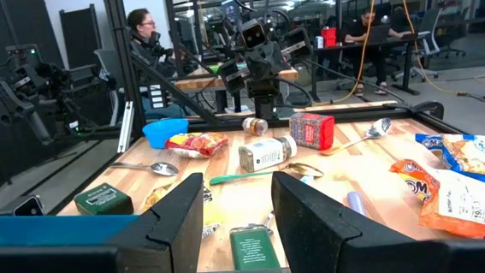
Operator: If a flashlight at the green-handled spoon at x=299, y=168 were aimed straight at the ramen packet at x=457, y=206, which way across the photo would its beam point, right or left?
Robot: right
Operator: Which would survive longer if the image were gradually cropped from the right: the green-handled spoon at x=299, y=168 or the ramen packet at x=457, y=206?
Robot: the green-handled spoon
